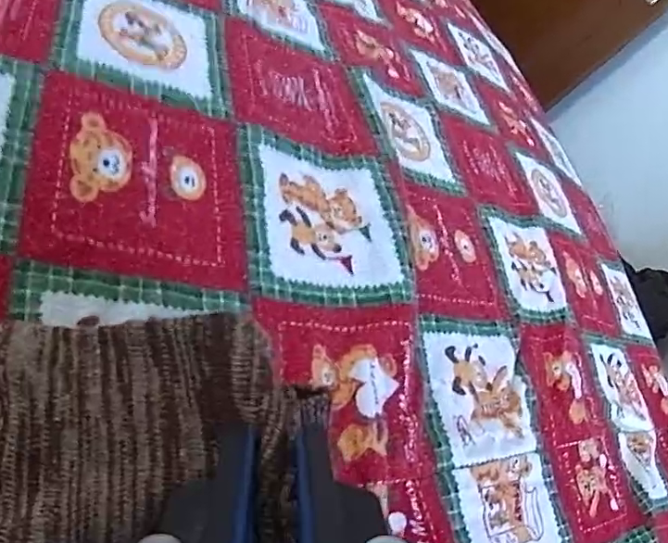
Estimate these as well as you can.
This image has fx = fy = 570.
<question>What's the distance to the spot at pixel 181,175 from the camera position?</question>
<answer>23.7 cm</answer>
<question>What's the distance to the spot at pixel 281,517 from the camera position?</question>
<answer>10.9 cm</answer>
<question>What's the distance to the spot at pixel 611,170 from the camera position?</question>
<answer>199.4 cm</answer>
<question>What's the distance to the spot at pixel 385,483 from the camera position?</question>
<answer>22.3 cm</answer>
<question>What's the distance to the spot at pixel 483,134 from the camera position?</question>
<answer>47.0 cm</answer>
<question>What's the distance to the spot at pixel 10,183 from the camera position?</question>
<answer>18.1 cm</answer>
